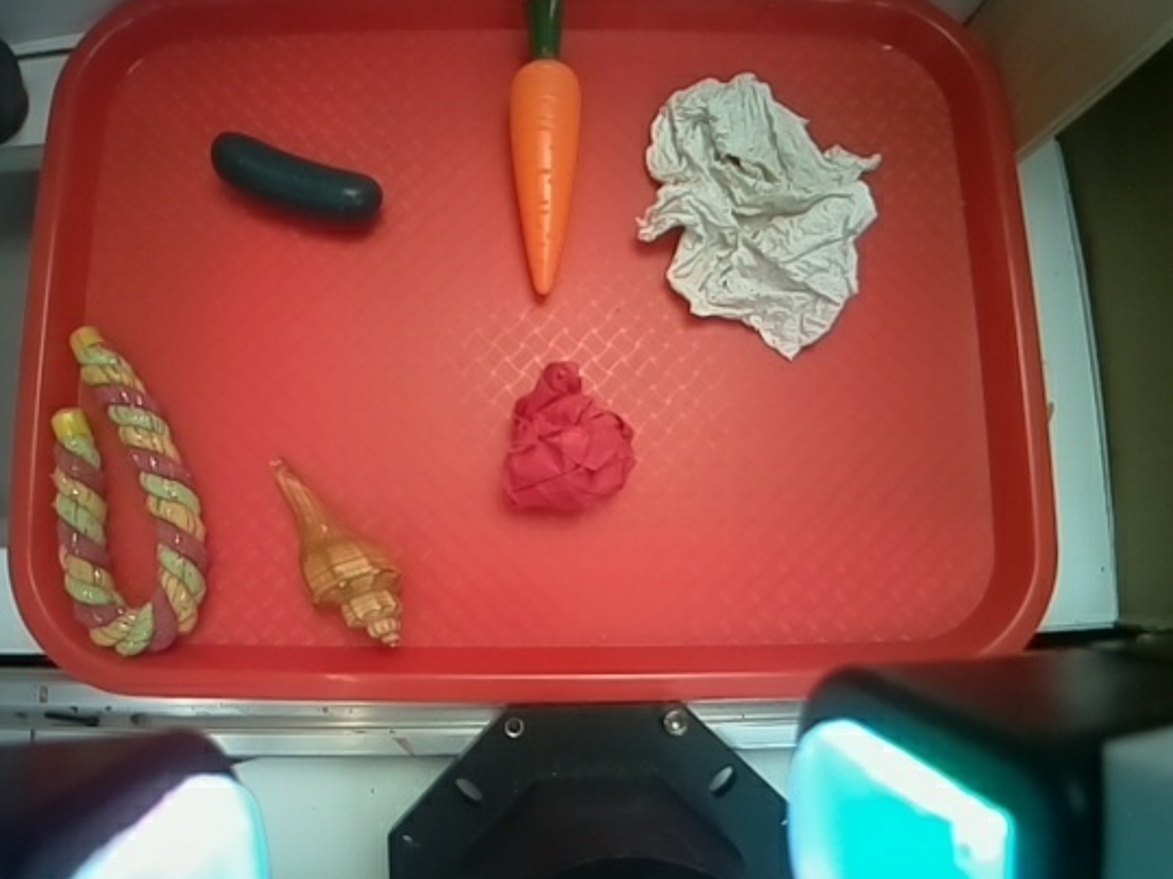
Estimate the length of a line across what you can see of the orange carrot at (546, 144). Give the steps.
True size ≈ 2.6 cm
Endpoints: (510, 144), (577, 144)
Size in the image = 577 - 510 = 67 px
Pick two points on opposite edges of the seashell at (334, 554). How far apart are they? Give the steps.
True size ≈ 2.4 cm
Endpoints: (307, 586), (353, 534)
Size in the image = √((353 - 307)² + (586 - 534)²) = 69 px
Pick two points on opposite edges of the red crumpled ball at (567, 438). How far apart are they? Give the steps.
True size ≈ 4.2 cm
Endpoints: (510, 438), (632, 438)
Size in the image = 632 - 510 = 122 px
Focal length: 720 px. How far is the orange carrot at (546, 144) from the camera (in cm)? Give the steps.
Distance from the camera = focal length × true size / size in the image = 720 × 2.6 / 67 = 27.9 cm
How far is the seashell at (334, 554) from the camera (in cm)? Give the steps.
Distance from the camera = focal length × true size / size in the image = 720 × 2.4 / 69 = 25.0 cm
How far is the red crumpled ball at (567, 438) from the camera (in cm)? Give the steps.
Distance from the camera = focal length × true size / size in the image = 720 × 4.2 / 122 = 24.8 cm
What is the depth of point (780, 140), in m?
0.28
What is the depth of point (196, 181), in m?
0.28
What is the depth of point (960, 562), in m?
0.28
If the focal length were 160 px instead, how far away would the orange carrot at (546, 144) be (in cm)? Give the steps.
Distance from the camera = focal length × true size / size in the image = 160 × 2.6 / 67 = 6.2 cm
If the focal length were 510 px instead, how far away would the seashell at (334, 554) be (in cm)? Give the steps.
Distance from the camera = focal length × true size / size in the image = 510 × 2.4 / 69 = 17.7 cm
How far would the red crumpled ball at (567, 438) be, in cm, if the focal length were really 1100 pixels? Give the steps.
Distance from the camera = focal length × true size / size in the image = 1100 × 4.2 / 122 = 37.9 cm
